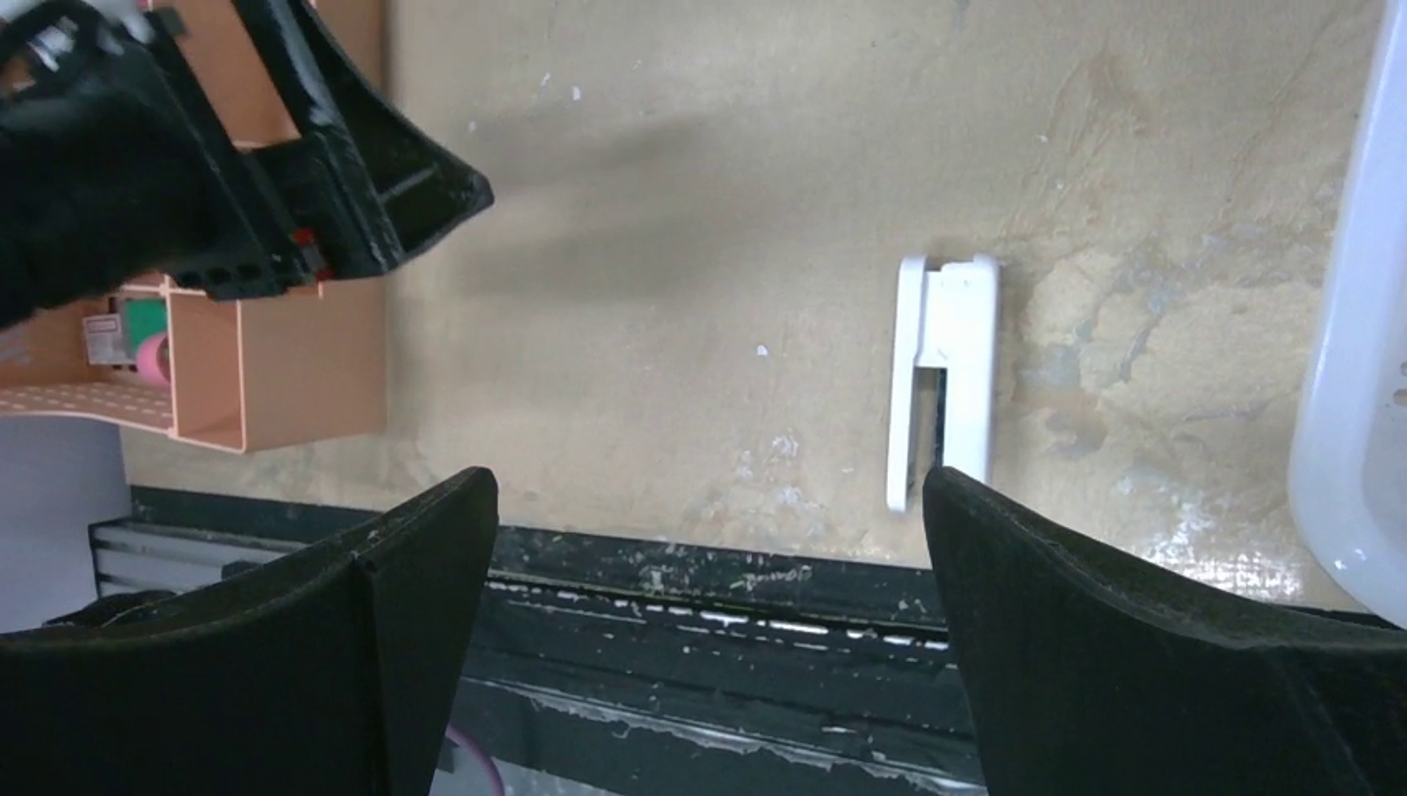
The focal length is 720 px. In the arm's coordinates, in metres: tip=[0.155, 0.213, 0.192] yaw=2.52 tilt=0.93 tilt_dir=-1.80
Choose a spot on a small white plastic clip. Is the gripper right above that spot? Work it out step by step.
Small white plastic clip: pixel (944, 373)
Where the gripper would land: (891, 426)
Error right in the image ≈ 0.019 m
Error up in the image ≈ 0.021 m
Image right, in the arm's axes = (cos(yaw), sin(yaw)) = (cos(2.52), sin(2.52)) = (-0.813, 0.582)
Image up, in the arm's axes = (-sin(yaw), cos(yaw)) = (-0.582, -0.813)
Move = error right × image right + error up × image up = 0.019 × (-0.813, 0.582) + 0.021 × (-0.582, -0.813) = (-0.028, -0.006) m
Target = tip + move = (0.155, 0.213) + (-0.028, -0.006) = (0.127, 0.207) m
Length of the move = √((-0.028)² + (-0.006)²) = 0.029 m
Lined up (within 0.02 m)? 0.029 ≥ 0.02, so no
